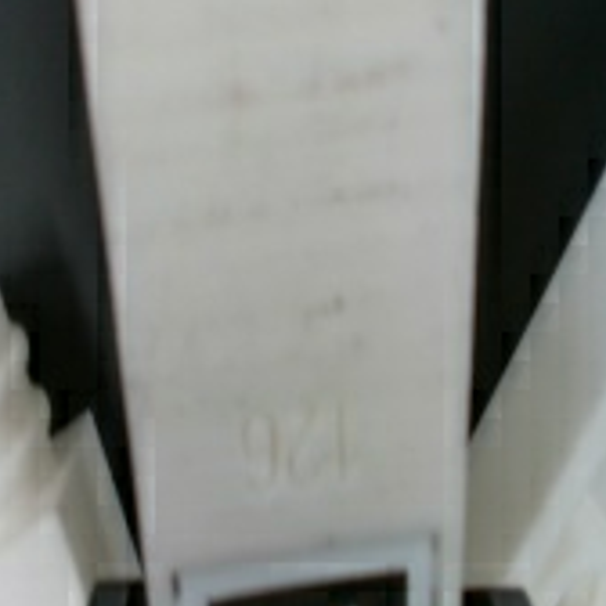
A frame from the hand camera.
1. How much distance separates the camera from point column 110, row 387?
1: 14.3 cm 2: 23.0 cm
1: 14.3 cm
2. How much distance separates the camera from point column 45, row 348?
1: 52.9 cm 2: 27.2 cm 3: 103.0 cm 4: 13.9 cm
4: 13.9 cm
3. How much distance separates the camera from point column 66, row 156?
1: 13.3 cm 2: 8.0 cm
1: 13.3 cm
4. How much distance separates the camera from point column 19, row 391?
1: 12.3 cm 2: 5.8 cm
1: 12.3 cm
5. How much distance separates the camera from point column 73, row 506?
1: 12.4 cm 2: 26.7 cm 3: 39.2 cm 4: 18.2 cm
1: 12.4 cm
